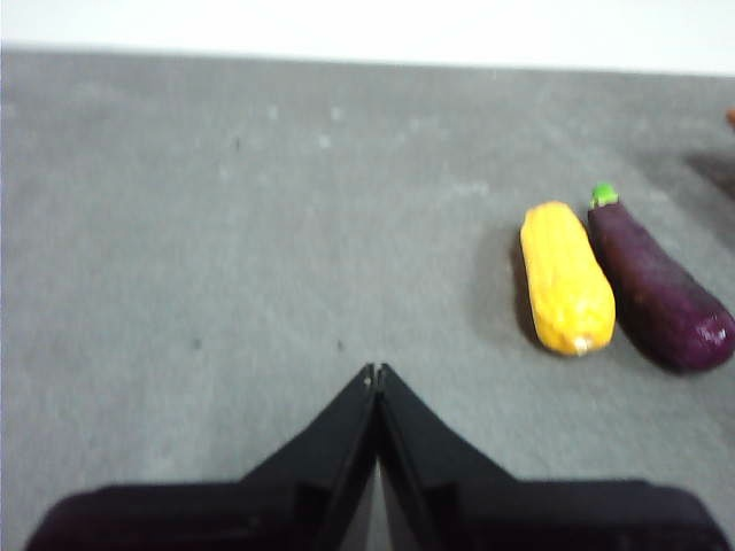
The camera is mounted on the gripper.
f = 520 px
Input: hmm, the eggplant located at <659, 289>... left of my hand or right?
Output: right
Input: Forward distance along the gripper's axis, fingertips to the eggplant located at <659, 289>? (Unit: cm)
Output: 14.4
